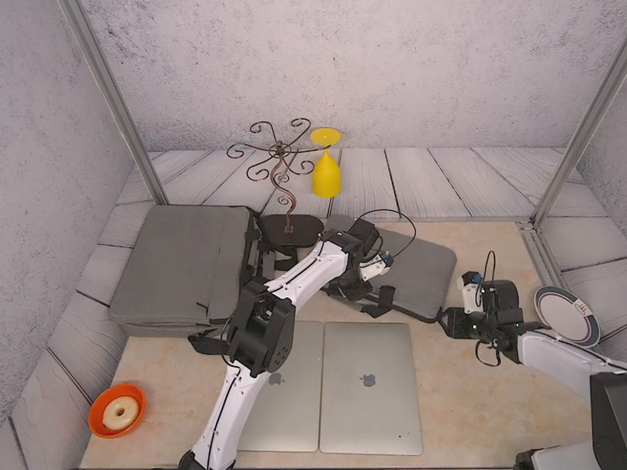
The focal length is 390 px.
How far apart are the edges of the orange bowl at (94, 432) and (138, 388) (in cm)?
11.7
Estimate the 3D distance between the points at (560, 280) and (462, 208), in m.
0.354
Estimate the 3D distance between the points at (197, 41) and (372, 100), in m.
0.431
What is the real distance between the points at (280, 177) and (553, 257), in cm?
86.5
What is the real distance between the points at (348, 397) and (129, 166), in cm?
82.2
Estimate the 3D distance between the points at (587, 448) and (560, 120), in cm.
81.8
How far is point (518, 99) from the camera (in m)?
0.973
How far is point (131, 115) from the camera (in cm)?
99.2
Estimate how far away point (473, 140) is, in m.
1.060
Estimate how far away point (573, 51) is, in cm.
88.6
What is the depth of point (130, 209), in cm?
104.3
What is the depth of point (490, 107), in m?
0.989
